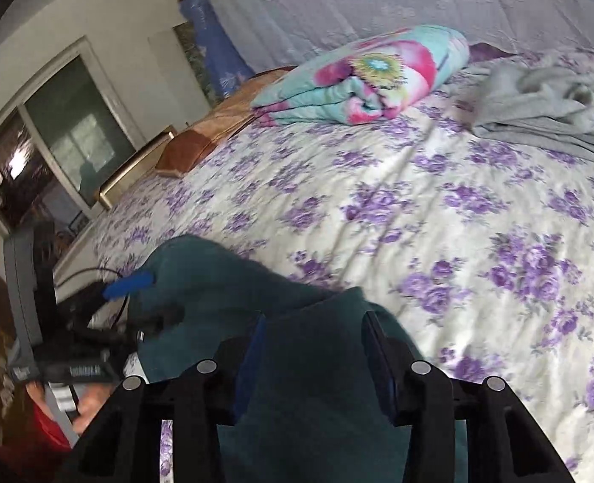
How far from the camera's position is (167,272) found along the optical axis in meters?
0.259

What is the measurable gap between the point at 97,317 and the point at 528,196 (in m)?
0.595

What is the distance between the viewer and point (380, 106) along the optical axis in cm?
36.2

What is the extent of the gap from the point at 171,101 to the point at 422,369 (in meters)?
1.852

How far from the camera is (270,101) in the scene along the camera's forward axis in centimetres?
56.7

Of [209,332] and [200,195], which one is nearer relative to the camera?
[209,332]

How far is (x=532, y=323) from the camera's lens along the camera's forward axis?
0.356 ft

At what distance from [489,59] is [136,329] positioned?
0.817 metres

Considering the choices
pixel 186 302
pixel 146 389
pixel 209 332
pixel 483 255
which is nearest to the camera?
pixel 146 389

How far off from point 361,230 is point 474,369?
0.515 ft

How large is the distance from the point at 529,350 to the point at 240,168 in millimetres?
494

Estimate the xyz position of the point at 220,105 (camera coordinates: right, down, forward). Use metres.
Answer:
(-0.259, -0.452, 0.764)

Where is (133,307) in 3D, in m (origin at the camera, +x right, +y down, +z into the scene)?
(-0.190, 0.073, 0.251)

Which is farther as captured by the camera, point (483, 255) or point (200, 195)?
point (200, 195)

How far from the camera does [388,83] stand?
0.324m

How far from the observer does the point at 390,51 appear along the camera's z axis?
13.60 inches

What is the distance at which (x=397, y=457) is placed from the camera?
0.095 meters

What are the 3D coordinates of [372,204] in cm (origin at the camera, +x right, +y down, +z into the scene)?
(7.6, -3.8, 25.4)

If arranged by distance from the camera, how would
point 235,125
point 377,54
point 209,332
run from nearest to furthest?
point 209,332, point 377,54, point 235,125

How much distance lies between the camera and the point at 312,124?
0.490 meters

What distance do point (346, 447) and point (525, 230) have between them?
8.14 inches

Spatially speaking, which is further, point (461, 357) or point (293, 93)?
point (293, 93)

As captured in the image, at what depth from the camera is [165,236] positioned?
412 mm
